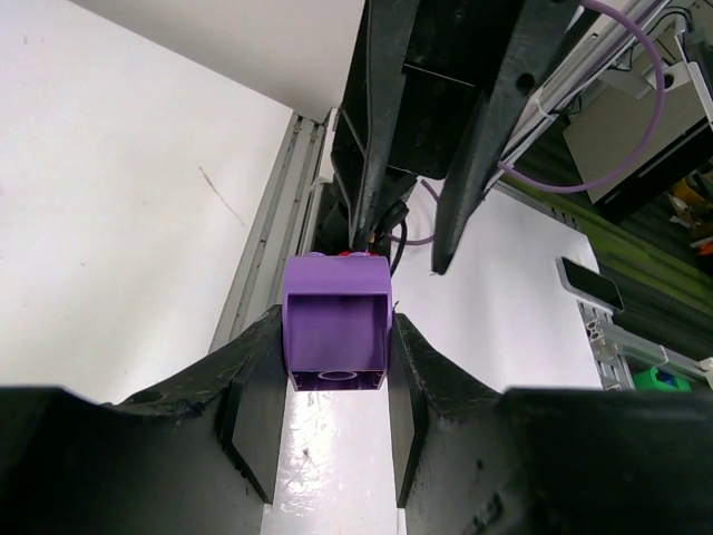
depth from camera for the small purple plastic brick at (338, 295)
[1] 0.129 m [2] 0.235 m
1
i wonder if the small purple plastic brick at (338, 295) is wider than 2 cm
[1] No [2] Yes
2
